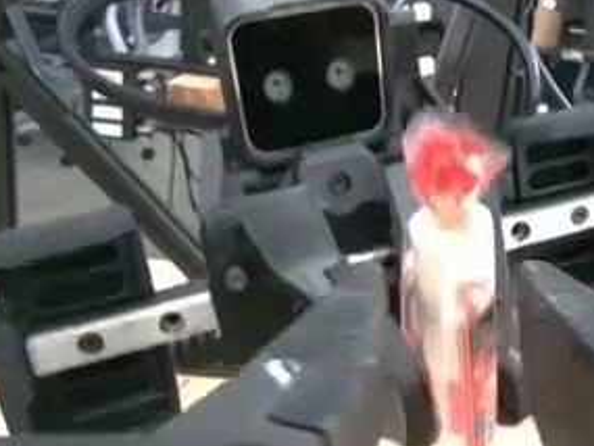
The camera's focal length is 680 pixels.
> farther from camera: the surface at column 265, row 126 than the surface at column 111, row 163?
No.
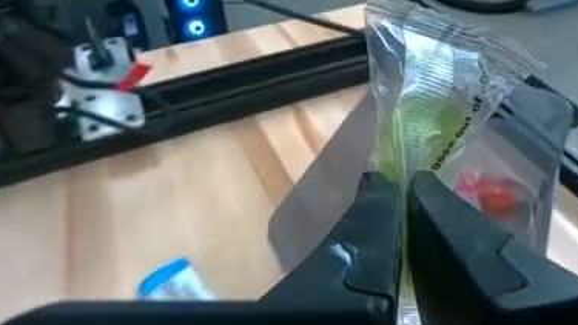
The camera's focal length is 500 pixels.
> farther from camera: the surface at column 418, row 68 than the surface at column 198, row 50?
No.
